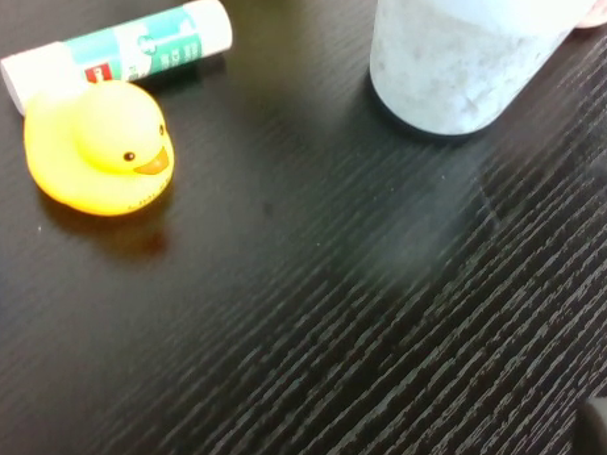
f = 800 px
Estimate depth: the blue cup at pixel (456,49). Reply in plain English.
26.7 cm, roughly.

Camera-wise, the point at (387,140) or the point at (5,338), which is closer? Reply in plain English.
The point at (5,338) is closer to the camera.

depth from camera for the point at (173,383)
Reply in plain English.
I'd estimate 24.9 cm.

The point at (178,53) — depth? Reply in plain English.
It's about 30.4 cm away.

Find the depth of the point at (86,343). Reply in plain English.
About 25.2 cm.

